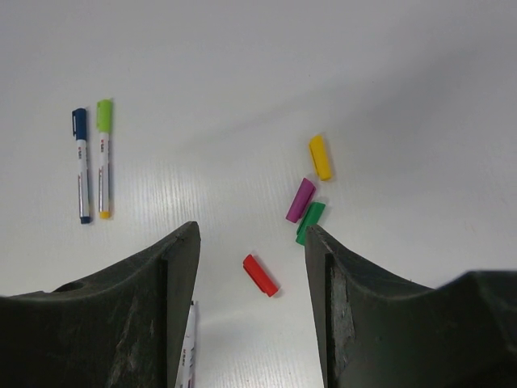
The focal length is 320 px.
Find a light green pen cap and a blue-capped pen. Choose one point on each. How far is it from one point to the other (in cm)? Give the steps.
Light green pen cap: pixel (105, 105), depth ≈ 37.1 cm
Blue-capped pen: pixel (79, 132), depth ≈ 37.2 cm
Difference in the image plane ≈ 4.5 cm
Depth difference = 37.2 - 37.1 = 0.1 cm
Distance = √(difference in the image plane² + depth difference²) = √(4.5² + 0.1²) = 4.5 cm
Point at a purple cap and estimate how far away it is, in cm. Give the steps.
Position in the image: (308, 189)
Edges: (291, 220), (310, 182)
Span in the image = √((310 - 291)² + (220 - 182)²) = 42 px
True span ≈ 3.9 cm
Distance from the camera = focal length · true span / span in the image = 320 · 3.9 / 42 = 29.7 cm
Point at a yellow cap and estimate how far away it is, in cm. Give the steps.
Position in the image: (317, 145)
Edges: (314, 136), (325, 180)
Span in the image = √((325 - 314)² + (180 - 136)²) = 45 px
True span ≈ 4.2 cm
Distance from the camera = focal length · true span / span in the image = 320 · 4.2 / 45 = 29.9 cm
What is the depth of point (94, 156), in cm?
37.0
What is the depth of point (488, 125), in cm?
26.6
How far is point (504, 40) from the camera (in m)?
0.274
